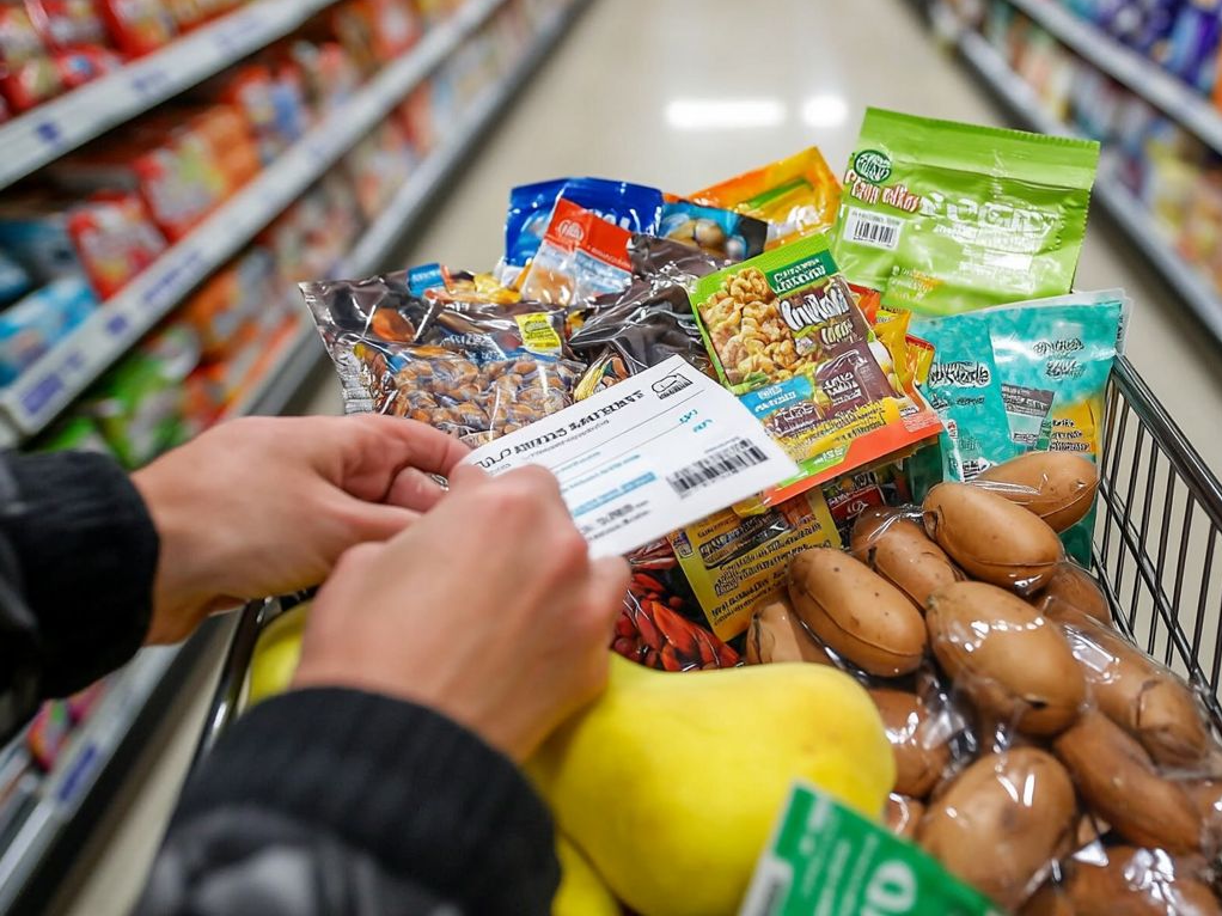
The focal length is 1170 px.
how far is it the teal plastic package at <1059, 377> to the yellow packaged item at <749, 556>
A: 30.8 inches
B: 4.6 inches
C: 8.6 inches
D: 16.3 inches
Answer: C
